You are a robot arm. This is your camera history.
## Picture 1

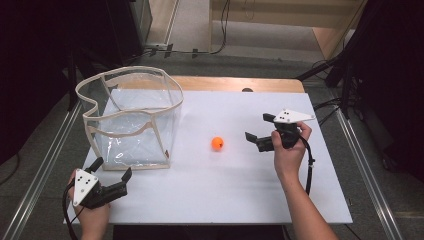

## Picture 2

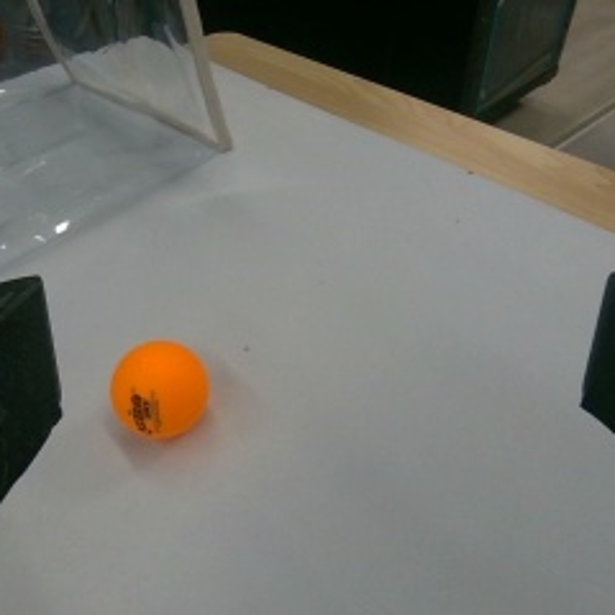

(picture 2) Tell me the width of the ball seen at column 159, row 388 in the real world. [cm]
3.8 cm.
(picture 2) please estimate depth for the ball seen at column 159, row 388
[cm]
21.4 cm.
